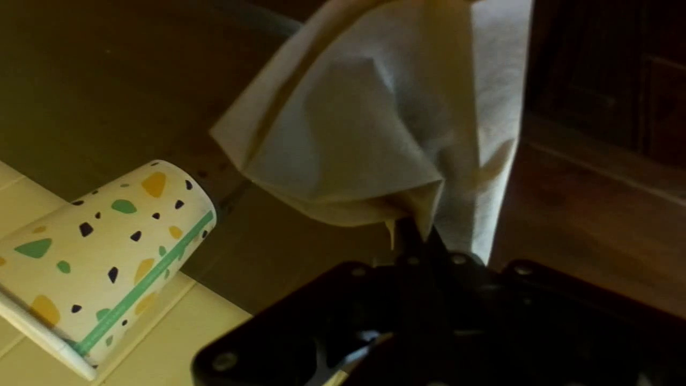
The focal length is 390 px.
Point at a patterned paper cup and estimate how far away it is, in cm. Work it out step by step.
Pixel: (112, 257)
Opposite edges: (39, 316), (168, 162)
Apparent size = √((168 − 39)² + (316 − 162)²) = 201 px
Actual size ≈ 10.6 cm
Distance from the camera = focal length × actual size ÷ apparent size = 390 × 10.6 ÷ 201 = 20.6 cm
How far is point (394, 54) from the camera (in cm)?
13.4
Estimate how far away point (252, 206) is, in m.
0.243
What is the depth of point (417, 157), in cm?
14.2
